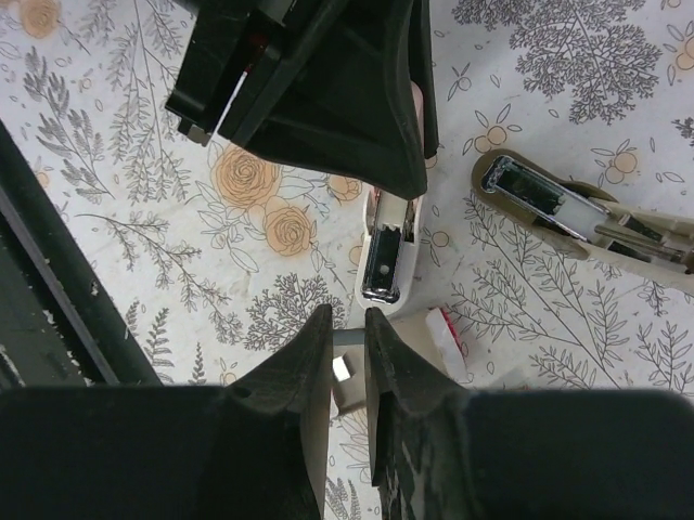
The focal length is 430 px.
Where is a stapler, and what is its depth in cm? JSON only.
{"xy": [577, 217], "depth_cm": 18.5}
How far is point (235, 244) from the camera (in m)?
0.24
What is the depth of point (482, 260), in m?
0.21
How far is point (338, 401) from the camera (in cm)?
22.6
